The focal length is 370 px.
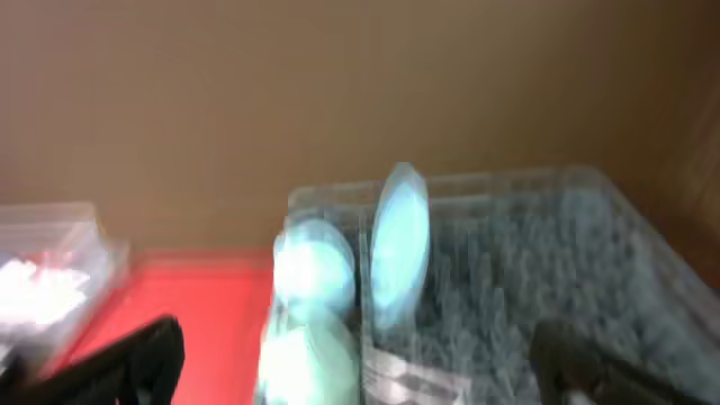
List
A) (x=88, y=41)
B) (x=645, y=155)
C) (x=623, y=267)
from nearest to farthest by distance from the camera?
(x=623, y=267), (x=88, y=41), (x=645, y=155)

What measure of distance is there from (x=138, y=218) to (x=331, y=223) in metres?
0.455

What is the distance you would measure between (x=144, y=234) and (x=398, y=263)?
0.550 m

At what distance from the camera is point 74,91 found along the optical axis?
1.977ft

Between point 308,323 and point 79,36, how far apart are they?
0.553 meters

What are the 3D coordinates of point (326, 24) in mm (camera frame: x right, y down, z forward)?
(-43, -254, 521)

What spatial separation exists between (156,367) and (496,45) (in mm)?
575

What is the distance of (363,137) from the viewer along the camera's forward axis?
2.067ft

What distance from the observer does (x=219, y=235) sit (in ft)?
2.315

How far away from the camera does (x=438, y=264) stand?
22.03 inches

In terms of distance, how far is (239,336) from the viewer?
0.519m

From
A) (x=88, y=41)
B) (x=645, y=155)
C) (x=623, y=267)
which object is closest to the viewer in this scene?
(x=623, y=267)

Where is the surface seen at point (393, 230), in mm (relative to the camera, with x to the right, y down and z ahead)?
(49, 38, 488)

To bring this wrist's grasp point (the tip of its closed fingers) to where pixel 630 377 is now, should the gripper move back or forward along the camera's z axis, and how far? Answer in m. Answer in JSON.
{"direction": "back", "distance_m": 0.032}

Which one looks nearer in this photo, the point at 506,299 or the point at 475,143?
the point at 506,299

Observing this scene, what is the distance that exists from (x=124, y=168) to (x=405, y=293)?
1.933ft

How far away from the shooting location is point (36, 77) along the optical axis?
59.1cm

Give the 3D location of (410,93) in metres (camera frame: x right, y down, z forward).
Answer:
(0.085, -0.171, 0.578)

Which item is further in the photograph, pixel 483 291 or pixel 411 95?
pixel 411 95

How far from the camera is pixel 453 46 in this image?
1.744ft

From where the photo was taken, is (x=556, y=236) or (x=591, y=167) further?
(x=591, y=167)

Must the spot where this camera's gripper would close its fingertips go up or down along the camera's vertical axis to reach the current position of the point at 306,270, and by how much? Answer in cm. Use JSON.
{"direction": "down", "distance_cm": 5.0}

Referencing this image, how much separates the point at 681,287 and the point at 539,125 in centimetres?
29.8

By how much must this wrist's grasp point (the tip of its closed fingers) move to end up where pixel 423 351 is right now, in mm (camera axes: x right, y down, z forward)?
(86, 157, 370)

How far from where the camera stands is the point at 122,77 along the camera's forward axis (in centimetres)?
58.4

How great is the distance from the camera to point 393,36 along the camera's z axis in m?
0.528

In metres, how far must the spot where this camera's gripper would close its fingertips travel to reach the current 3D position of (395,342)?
0.414
